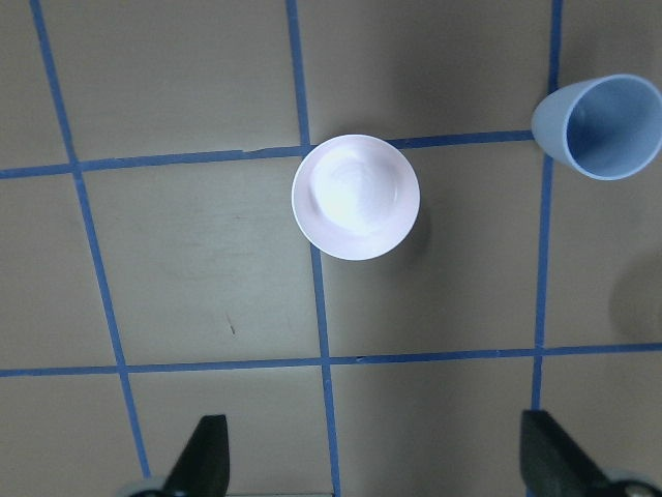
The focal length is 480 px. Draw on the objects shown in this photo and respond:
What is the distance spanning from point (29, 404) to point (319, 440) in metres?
0.347

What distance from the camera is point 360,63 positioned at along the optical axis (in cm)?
44.1

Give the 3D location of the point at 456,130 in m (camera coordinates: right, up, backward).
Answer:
(0.111, 0.110, -0.458)

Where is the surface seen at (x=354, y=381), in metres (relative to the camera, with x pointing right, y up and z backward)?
(0.017, -0.152, -0.548)

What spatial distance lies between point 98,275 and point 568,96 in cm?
47.9

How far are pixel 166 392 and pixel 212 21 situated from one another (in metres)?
0.402

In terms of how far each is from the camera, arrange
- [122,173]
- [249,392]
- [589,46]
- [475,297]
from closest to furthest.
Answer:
[589,46], [122,173], [475,297], [249,392]

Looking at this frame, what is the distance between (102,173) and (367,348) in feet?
1.076

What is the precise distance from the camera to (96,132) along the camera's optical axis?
0.469 meters

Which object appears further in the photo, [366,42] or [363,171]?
[363,171]

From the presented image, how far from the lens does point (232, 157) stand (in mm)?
471

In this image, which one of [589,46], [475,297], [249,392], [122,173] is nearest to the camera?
[589,46]

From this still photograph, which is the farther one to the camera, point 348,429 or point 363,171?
point 348,429

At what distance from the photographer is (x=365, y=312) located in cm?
52.0

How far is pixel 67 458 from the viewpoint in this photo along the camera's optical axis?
60.0 cm

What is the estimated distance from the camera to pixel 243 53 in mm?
441

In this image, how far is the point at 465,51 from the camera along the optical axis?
434 millimetres

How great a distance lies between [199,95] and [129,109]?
6.9cm

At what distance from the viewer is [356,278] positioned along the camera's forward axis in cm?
50.6

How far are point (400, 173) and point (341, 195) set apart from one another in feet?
0.206

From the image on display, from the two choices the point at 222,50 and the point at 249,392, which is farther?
the point at 249,392

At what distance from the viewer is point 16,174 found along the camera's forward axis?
0.483 m

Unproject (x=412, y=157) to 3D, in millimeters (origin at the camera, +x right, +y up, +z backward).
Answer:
(70, 86, -466)
